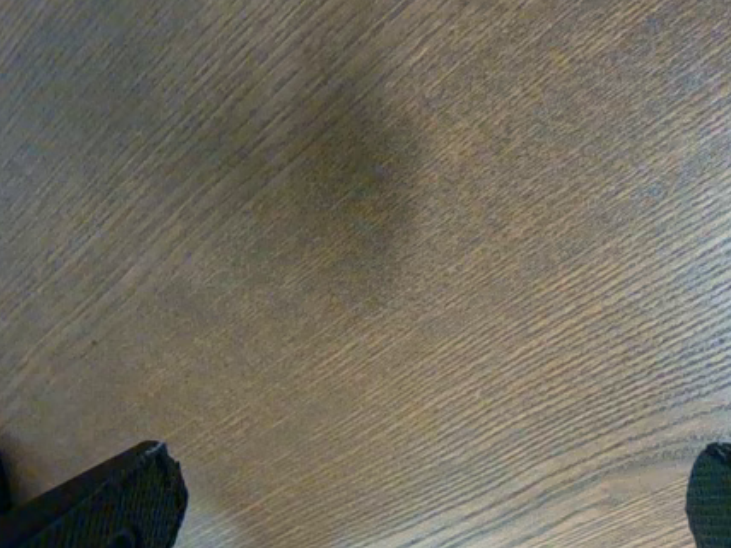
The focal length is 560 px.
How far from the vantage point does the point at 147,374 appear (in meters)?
0.257

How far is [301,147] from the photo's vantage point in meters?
0.202

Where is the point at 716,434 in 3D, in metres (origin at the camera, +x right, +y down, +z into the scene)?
(0.120, 0.055, 0.176)

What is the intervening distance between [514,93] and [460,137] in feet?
0.073

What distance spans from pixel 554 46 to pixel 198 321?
17.2 cm

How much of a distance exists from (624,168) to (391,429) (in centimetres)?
13.0

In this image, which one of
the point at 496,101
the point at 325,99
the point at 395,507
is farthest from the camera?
the point at 395,507

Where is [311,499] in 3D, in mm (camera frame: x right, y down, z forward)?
(-22, 97, 244)

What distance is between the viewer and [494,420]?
204 millimetres

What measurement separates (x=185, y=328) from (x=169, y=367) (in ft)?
0.072

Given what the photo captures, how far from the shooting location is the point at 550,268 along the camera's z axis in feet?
0.596

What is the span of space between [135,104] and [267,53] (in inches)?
2.35

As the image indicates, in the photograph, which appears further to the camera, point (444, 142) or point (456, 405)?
point (456, 405)

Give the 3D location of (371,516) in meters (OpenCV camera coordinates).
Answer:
(0.003, 0.102, 0.235)

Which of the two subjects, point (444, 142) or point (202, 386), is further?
point (202, 386)

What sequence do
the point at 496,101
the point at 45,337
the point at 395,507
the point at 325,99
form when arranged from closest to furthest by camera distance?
the point at 496,101 → the point at 325,99 → the point at 395,507 → the point at 45,337

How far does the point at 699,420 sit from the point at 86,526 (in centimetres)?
18.1

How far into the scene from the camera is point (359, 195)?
0.199 meters

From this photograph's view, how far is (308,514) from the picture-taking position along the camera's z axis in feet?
0.810

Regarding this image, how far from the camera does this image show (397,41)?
0.180 m

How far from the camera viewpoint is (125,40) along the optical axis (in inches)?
8.55

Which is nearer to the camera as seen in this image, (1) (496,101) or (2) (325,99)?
(1) (496,101)

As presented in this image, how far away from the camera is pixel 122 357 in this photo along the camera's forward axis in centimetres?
26.0
